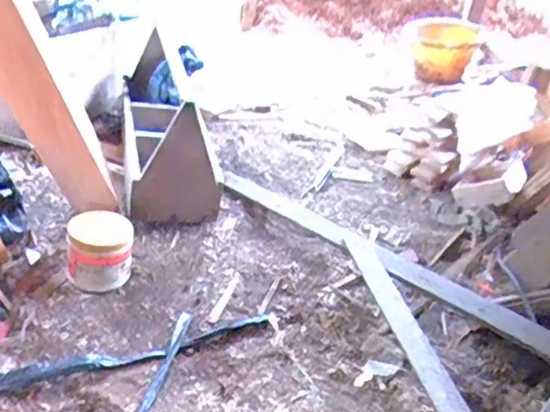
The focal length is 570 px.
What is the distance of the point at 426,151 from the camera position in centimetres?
125.4

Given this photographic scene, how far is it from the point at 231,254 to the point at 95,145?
0.306 meters

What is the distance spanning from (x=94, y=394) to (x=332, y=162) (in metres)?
0.814

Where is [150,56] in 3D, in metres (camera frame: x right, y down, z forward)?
(-0.289, -0.349, 1.326)

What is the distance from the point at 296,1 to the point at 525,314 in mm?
1687

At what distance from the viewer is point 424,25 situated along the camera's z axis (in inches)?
79.51

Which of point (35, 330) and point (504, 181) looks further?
point (504, 181)

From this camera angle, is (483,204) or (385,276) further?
(483,204)

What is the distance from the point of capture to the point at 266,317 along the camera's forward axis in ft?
3.027

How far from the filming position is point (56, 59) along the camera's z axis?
1.274 metres

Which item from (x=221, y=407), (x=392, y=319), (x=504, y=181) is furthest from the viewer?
(x=504, y=181)

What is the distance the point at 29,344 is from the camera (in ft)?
2.591

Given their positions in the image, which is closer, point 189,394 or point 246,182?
point 189,394

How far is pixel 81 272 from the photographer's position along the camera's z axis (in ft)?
2.965

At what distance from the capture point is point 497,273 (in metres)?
1.065

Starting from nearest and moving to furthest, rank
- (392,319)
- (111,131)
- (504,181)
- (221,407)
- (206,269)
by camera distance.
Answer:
(221,407), (392,319), (206,269), (504,181), (111,131)

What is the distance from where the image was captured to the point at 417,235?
114.0cm

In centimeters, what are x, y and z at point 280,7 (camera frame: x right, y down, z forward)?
(2.0, -76.5, 219.4)

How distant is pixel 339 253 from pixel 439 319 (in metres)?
0.214

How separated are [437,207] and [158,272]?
60.7 centimetres

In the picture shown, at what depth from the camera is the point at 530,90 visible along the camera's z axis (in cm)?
148.3

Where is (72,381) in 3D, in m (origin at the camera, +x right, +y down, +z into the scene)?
(-0.268, 0.233, 0.756)

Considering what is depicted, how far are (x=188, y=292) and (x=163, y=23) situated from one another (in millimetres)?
1385
